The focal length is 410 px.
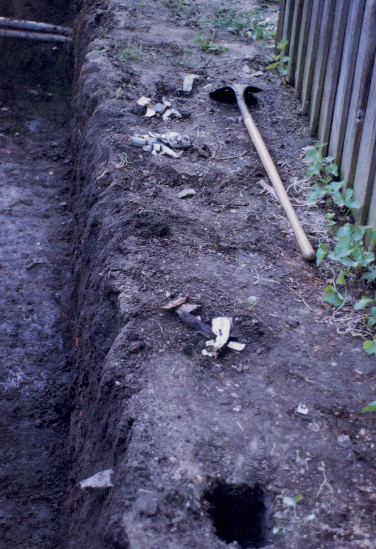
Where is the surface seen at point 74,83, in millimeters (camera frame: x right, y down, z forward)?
(-1156, -1948, 4154)

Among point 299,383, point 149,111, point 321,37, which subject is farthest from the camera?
point 149,111

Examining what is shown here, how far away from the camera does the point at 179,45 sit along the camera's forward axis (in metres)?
3.69

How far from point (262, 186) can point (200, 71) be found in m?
1.56

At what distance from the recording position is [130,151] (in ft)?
8.71

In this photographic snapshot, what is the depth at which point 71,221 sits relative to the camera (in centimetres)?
352

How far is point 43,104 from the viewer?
4.59 metres

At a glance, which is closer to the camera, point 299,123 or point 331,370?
point 331,370

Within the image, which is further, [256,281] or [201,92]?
[201,92]

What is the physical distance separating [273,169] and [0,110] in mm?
3469

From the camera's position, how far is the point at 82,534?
1518mm

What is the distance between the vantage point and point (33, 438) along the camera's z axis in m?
2.29

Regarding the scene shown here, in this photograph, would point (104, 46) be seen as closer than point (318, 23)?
No

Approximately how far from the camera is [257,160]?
2.67m

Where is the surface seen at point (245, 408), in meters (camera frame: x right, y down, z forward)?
(0.21, 0.49, 1.49)

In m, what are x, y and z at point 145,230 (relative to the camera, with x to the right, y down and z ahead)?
(-0.23, -0.24, 2.16)

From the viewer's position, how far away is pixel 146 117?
9.74 feet

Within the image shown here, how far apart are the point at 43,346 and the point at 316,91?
2438 millimetres

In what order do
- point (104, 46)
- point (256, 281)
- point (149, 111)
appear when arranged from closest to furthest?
point (256, 281), point (149, 111), point (104, 46)

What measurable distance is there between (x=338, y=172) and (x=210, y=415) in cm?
159

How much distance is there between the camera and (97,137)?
113 inches

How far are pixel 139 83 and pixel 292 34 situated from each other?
1.21 meters

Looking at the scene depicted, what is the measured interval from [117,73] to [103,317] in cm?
224
